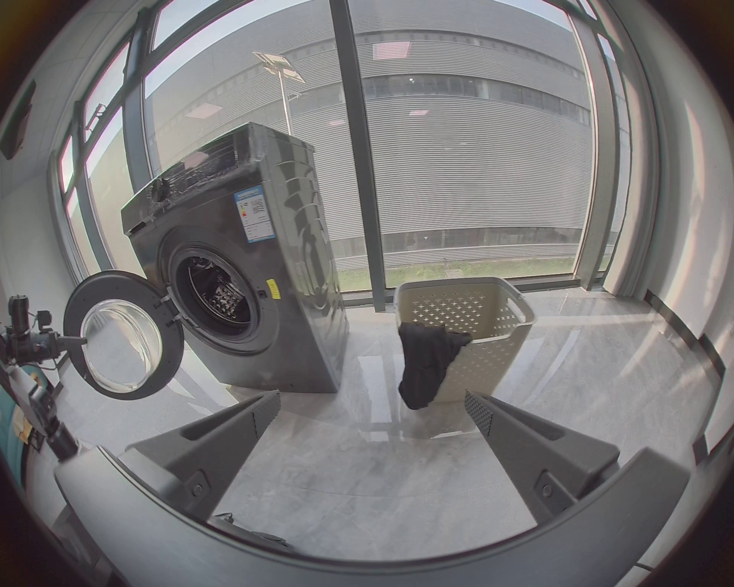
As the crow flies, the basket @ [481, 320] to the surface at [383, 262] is 60 centimeters.
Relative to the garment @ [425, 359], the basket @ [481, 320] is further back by 26 centimeters.
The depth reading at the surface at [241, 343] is 58 centimeters.
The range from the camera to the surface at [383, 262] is 109 centimeters.
